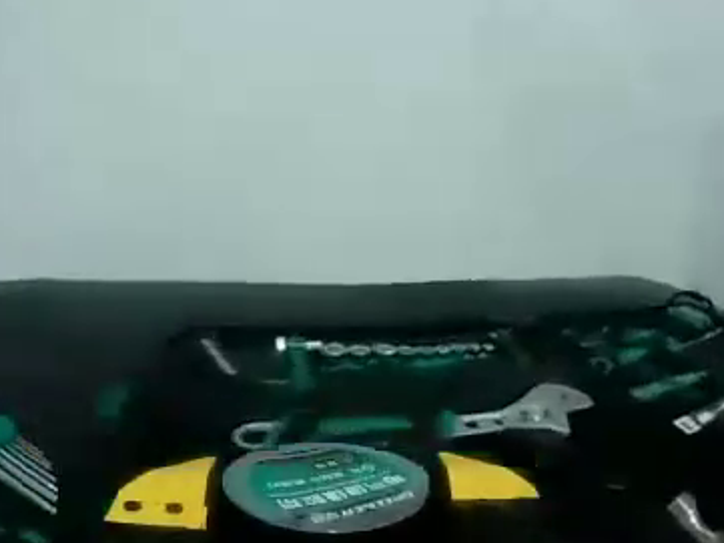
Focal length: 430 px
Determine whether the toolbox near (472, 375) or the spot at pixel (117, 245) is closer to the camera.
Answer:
It's the toolbox near (472, 375).
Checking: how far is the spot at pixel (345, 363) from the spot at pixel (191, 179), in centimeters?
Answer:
They're about 36.4 cm apart.
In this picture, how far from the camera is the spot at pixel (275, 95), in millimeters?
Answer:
Close to 499 mm.
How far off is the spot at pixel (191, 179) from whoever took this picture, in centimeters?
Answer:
Close to 50.6 cm.
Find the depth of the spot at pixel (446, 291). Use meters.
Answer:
It's about 0.531 m away.
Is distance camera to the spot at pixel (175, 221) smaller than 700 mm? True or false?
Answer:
true
